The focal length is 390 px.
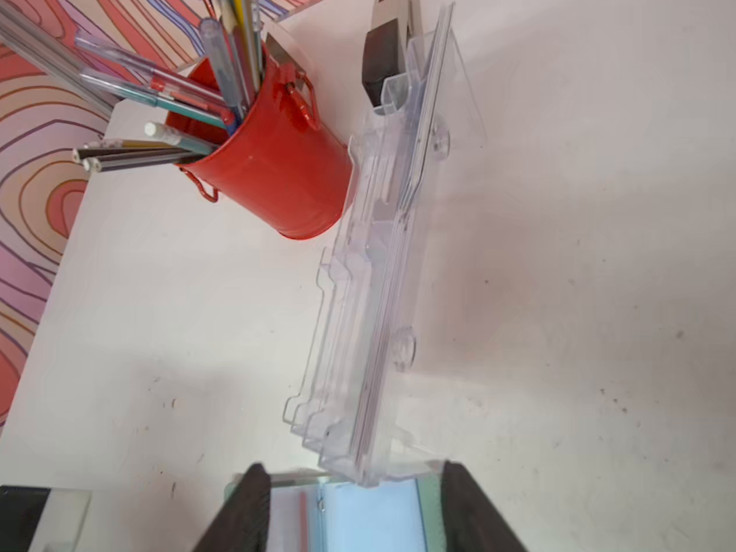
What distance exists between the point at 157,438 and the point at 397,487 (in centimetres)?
22.6

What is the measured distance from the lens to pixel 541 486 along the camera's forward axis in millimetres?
203

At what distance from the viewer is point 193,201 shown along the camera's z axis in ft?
1.376

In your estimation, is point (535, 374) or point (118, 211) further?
point (118, 211)

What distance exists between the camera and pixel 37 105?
0.546 metres

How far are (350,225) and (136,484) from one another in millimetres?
276

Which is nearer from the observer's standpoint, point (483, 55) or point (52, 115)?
point (483, 55)

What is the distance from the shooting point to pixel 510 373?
225 mm

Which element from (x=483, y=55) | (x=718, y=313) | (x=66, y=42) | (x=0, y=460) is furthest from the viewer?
(x=66, y=42)

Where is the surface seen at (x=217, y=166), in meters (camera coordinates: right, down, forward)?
(-0.094, -0.063, 0.235)

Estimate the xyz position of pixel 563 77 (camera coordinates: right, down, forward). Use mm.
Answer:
(130, -125, 264)

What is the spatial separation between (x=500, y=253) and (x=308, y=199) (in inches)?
5.43

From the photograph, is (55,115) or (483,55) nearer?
(483,55)

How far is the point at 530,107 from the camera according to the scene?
26.9 centimetres

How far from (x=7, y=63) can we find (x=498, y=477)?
75.1cm

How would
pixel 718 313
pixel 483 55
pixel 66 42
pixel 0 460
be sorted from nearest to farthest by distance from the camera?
pixel 718 313 → pixel 483 55 → pixel 0 460 → pixel 66 42

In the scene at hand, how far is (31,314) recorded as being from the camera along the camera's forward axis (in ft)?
1.736

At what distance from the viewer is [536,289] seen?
0.232 m

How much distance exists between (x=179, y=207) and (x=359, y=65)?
243 millimetres

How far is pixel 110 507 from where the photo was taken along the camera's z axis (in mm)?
337

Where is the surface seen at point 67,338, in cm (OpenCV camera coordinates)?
(-35.9, 6.9, 45.2)

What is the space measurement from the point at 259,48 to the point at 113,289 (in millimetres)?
353

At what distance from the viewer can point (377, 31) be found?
285 mm
